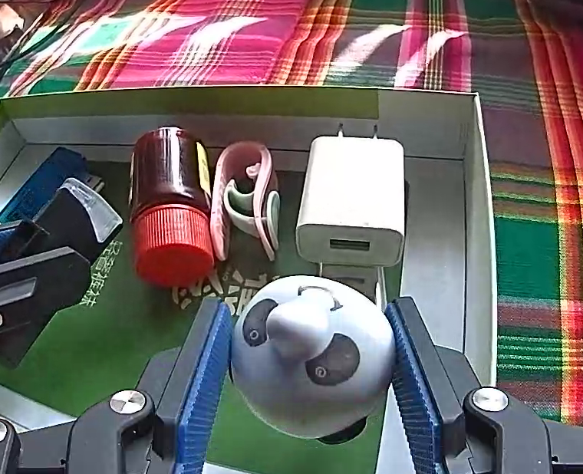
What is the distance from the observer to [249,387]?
11.2cm

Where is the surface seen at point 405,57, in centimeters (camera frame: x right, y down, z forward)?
(6.2, -9.6, 23.7)

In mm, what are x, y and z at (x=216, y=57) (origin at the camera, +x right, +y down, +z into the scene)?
(-45, -106, 263)

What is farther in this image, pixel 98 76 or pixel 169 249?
pixel 98 76

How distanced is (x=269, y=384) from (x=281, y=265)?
0.068 meters

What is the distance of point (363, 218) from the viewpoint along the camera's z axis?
0.455 feet

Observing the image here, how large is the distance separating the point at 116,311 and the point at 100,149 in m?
0.097

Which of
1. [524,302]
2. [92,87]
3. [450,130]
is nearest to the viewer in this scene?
[524,302]

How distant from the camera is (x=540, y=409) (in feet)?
0.415

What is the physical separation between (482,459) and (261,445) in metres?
0.081

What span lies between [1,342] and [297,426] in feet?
0.315

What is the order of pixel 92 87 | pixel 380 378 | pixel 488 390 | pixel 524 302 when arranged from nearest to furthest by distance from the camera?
1. pixel 488 390
2. pixel 380 378
3. pixel 524 302
4. pixel 92 87

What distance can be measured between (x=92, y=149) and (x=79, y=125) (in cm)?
1.5

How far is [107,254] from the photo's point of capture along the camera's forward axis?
18.6 cm

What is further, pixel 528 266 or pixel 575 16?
pixel 575 16

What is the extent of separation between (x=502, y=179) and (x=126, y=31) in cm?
27.4

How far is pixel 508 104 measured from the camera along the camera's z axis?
0.207 meters

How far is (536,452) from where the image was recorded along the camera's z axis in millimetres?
64

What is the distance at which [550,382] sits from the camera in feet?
0.428

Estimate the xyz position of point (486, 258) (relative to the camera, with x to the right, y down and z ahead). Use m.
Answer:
(0.056, 0.007, 0.128)

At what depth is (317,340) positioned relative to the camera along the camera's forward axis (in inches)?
4.16

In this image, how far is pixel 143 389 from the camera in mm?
88

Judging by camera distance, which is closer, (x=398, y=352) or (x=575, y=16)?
(x=398, y=352)
